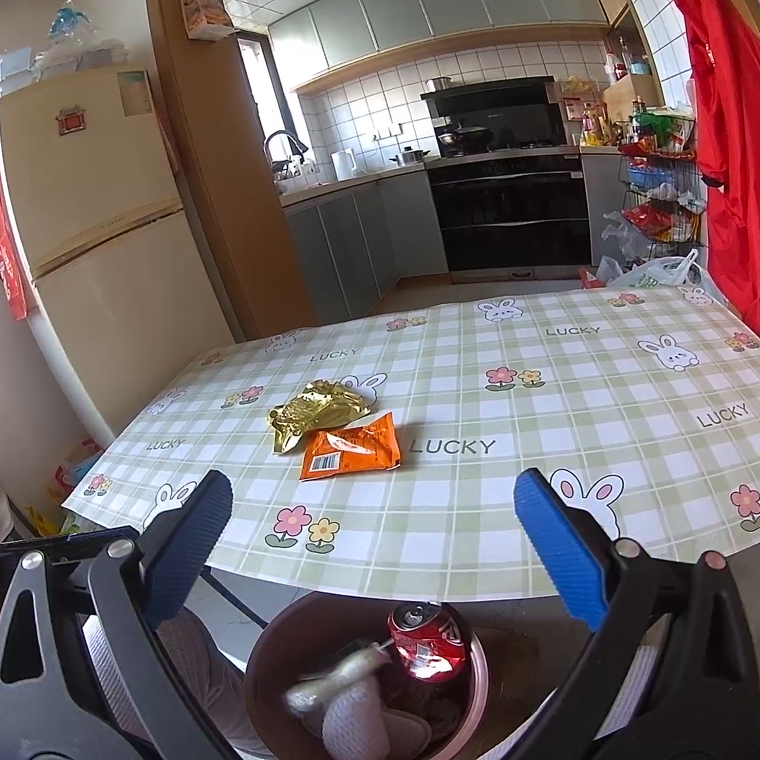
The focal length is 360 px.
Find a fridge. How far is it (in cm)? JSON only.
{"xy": [99, 234], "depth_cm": 61.0}
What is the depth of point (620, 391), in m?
0.37
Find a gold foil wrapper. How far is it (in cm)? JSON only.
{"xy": [315, 410], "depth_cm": 47.4}
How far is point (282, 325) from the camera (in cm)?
116.6
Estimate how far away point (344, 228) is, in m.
1.69
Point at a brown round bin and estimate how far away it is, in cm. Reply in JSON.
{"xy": [263, 661], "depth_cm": 30.5}
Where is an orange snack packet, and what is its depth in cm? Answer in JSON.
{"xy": [353, 448], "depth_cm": 40.7}
